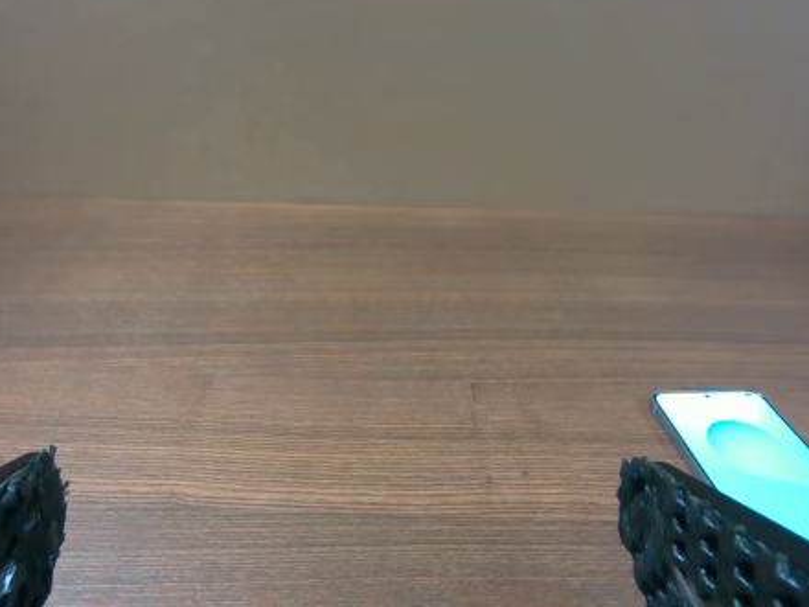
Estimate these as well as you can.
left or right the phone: right
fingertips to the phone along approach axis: 18.8 cm
